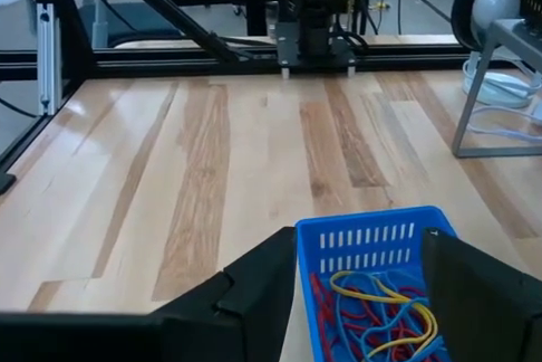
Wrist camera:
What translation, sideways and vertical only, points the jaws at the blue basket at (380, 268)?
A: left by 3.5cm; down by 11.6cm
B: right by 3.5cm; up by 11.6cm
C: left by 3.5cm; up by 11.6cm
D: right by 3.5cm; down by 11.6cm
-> D
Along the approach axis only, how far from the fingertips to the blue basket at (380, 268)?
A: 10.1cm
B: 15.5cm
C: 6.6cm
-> B
